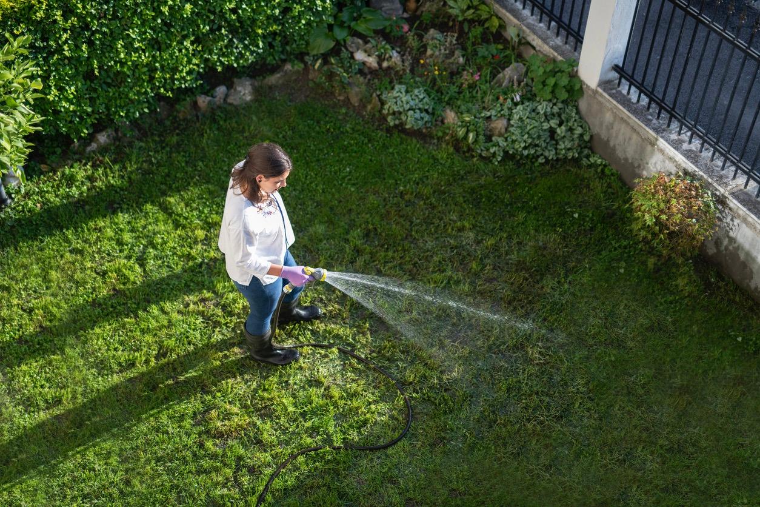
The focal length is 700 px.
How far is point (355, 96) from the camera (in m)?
7.30
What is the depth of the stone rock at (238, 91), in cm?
735.9
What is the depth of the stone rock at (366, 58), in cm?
736.7
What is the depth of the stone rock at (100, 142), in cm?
685.5
